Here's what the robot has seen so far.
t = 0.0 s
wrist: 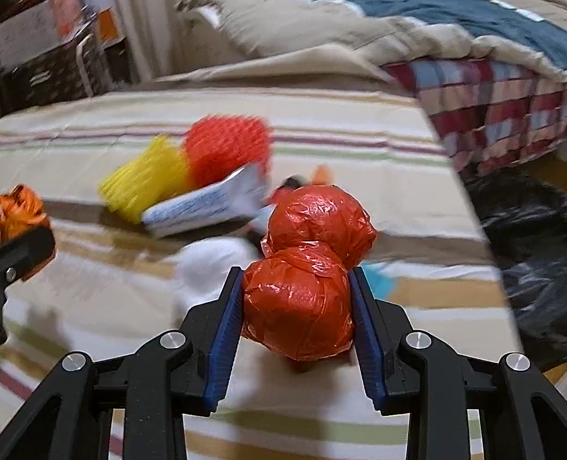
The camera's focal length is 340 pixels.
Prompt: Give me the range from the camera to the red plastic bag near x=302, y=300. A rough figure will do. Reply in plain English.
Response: The scene depth at the red plastic bag near x=302, y=300 is 10 centimeters.

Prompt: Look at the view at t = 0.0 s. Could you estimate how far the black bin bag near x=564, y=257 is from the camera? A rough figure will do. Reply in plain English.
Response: The depth of the black bin bag near x=564, y=257 is 35 centimeters.

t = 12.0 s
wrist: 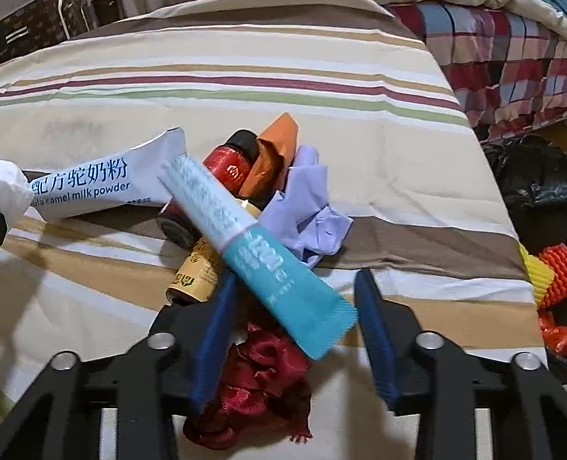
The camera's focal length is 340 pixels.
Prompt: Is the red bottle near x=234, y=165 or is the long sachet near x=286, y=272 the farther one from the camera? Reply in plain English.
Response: Ranking the red bottle near x=234, y=165 and the long sachet near x=286, y=272 by depth, the farther comes out as the red bottle.

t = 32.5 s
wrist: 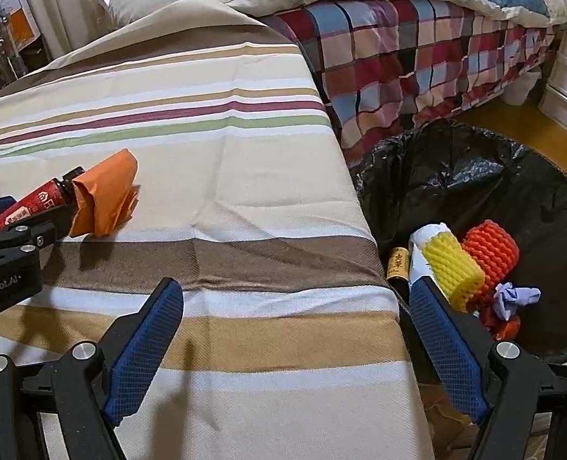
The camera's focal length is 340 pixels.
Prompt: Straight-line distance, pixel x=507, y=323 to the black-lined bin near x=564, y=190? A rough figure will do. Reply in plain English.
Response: The vector from pixel x=507, y=323 to the black-lined bin near x=564, y=190 has a length of 16 centimeters.

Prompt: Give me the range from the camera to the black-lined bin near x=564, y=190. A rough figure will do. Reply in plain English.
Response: From the viewpoint of this photo, the black-lined bin near x=564, y=190 is 27 centimeters away.

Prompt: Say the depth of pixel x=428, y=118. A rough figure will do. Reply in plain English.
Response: The distance between the lens and pixel x=428, y=118 is 79 centimeters.

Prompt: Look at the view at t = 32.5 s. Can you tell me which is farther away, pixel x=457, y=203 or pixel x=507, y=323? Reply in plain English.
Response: When pixel x=457, y=203 and pixel x=507, y=323 are compared by camera distance, the farther is pixel x=457, y=203.

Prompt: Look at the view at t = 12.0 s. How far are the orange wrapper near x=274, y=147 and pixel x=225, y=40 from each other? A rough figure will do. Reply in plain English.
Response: The 3D distance between the orange wrapper near x=274, y=147 and pixel x=225, y=40 comes to 21 centimeters.

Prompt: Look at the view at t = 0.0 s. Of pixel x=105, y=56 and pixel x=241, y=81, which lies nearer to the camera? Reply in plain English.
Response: Between pixel x=241, y=81 and pixel x=105, y=56, the nearer to the camera turns out to be pixel x=241, y=81.

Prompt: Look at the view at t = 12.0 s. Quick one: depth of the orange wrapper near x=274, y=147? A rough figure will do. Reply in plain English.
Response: The orange wrapper near x=274, y=147 appears at a camera distance of 15 centimeters.

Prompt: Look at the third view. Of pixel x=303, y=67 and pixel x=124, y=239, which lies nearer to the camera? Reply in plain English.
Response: Of the two, pixel x=303, y=67 and pixel x=124, y=239, the one nearest the camera is pixel x=124, y=239.

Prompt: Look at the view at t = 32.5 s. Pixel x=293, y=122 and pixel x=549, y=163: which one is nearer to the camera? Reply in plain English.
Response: Between pixel x=293, y=122 and pixel x=549, y=163, the one closer to the camera is pixel x=293, y=122.

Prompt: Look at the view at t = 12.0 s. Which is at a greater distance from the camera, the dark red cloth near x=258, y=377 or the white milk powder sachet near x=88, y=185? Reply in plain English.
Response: For the dark red cloth near x=258, y=377 versus the white milk powder sachet near x=88, y=185, the deeper object is the white milk powder sachet.

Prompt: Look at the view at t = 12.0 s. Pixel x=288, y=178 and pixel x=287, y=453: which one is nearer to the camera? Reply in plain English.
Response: Between pixel x=288, y=178 and pixel x=287, y=453, the one that comes first in depth is pixel x=287, y=453.

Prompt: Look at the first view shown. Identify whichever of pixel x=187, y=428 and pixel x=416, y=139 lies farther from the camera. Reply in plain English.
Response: Between pixel x=187, y=428 and pixel x=416, y=139, the more distant from the lens is pixel x=416, y=139.

